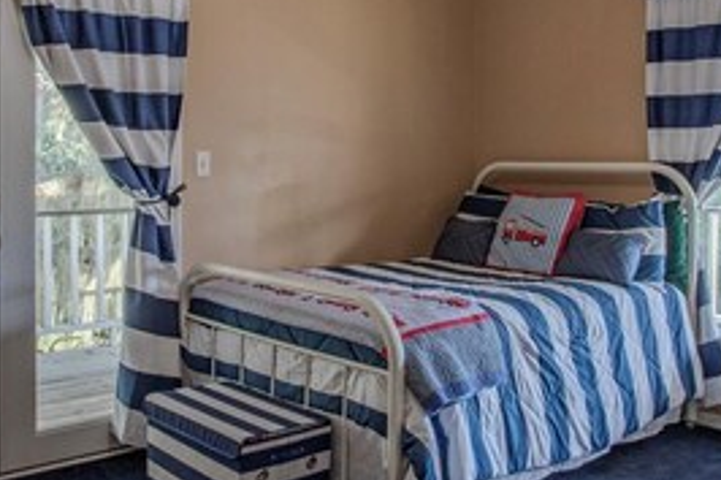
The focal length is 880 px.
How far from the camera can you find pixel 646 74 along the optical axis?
13.4ft

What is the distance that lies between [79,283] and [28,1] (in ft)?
3.71

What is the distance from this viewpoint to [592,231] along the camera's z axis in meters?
3.95

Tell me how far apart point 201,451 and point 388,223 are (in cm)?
202

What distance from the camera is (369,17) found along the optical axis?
4357 millimetres

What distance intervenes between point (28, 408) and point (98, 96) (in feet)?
4.01

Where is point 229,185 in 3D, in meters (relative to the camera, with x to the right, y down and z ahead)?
(-0.58, -0.25, 3.86)

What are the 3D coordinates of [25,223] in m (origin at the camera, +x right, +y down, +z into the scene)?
(-1.27, -0.07, 3.29)

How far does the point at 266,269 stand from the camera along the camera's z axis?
404cm

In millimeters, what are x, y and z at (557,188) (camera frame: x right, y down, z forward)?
(993, -273, 4518)

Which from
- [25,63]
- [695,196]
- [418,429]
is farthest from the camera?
[695,196]

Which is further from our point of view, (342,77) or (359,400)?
(342,77)

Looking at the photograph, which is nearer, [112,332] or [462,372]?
[462,372]

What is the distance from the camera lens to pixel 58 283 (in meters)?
3.48

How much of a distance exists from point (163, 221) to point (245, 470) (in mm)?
1233

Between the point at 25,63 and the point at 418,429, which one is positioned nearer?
the point at 418,429

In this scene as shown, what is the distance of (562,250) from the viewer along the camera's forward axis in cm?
399

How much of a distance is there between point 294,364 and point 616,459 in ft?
4.76

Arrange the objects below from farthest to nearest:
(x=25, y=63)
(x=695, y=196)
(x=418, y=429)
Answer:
1. (x=695, y=196)
2. (x=25, y=63)
3. (x=418, y=429)

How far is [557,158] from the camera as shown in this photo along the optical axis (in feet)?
14.8

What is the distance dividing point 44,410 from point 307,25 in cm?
205

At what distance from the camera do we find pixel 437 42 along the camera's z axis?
185 inches

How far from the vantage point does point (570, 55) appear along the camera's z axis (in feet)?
14.5
